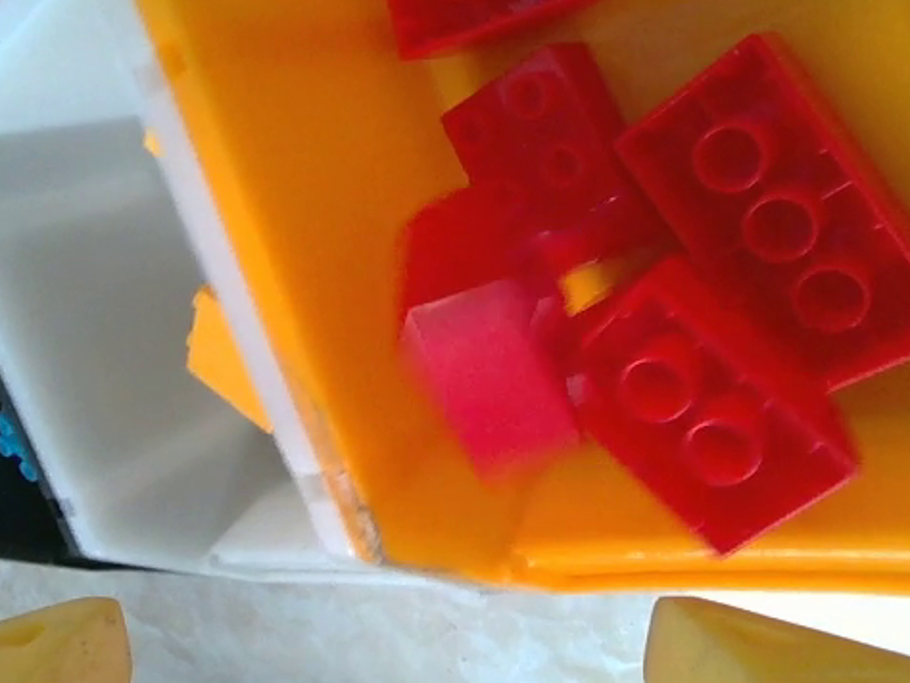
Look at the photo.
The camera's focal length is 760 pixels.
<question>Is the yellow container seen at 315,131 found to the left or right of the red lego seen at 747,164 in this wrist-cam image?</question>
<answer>left</answer>
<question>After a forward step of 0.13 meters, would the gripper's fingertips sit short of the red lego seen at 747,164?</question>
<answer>No</answer>
